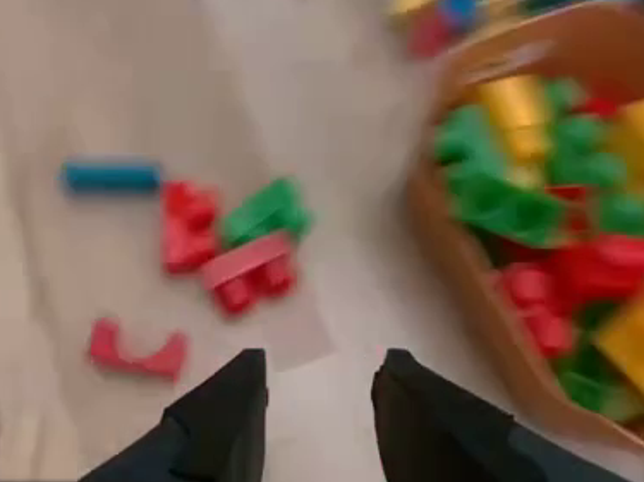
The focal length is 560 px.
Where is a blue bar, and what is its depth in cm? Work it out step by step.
Pixel: (110, 174)
Edge pixels: (60, 176), (158, 174)
Size in the image = √((158 − 60)² + (176 − 174)²) = 98 px
Physical size ≈ 7.2 cm
Distance from the camera = focal length × physical size ÷ size in the image = 560 × 7.2 ÷ 98 = 41.1 cm
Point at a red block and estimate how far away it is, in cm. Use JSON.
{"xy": [160, 364], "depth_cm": 36.3}
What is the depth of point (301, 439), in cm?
38.0
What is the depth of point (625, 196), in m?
0.379
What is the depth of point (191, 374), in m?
0.390
